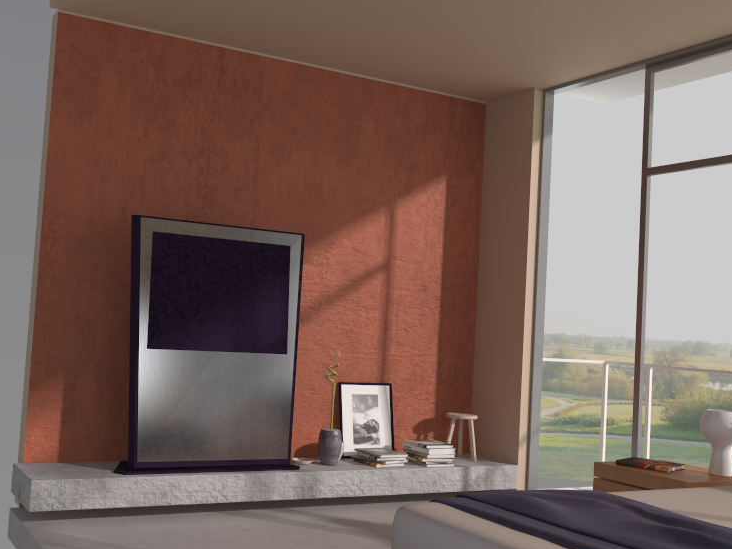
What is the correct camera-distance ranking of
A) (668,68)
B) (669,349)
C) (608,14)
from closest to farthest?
(608,14) < (668,68) < (669,349)

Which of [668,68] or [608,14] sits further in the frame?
[668,68]

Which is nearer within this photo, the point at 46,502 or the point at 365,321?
the point at 46,502

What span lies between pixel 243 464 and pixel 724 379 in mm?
19667

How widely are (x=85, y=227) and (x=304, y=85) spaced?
1.95 metres

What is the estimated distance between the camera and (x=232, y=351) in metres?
5.70

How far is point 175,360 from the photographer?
5495 mm

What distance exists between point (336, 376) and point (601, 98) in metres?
3.05

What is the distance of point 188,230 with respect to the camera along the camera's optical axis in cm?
561

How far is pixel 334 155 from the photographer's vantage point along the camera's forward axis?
6.64 meters

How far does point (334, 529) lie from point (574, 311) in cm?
1877

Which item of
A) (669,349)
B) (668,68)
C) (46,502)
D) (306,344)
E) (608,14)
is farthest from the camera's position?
(669,349)

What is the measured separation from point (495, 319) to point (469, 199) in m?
1.01

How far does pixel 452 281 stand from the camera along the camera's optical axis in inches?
283

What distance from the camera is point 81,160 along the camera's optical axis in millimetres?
5654

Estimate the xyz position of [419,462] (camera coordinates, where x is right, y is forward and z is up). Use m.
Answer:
(0.39, 6.45, -1.36)

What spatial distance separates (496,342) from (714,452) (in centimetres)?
244

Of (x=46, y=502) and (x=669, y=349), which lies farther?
(x=669, y=349)

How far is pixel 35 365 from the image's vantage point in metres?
5.48

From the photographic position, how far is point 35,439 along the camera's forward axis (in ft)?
17.9

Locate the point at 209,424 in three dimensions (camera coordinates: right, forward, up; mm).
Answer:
(-991, 5576, -950)

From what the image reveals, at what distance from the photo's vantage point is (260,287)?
5.84 metres

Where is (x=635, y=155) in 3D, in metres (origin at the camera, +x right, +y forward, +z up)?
(6.98, 23.36, 3.09)
